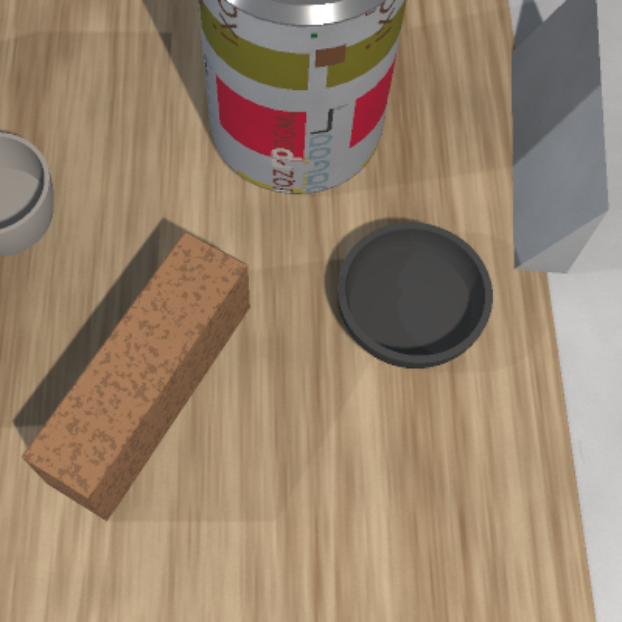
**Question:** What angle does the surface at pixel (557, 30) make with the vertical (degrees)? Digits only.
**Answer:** 23

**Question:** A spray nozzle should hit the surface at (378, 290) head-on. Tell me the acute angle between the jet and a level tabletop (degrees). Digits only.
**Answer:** 90

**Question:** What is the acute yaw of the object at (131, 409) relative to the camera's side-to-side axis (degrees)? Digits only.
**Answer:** 60

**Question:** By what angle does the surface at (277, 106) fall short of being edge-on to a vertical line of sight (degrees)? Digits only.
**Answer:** 0

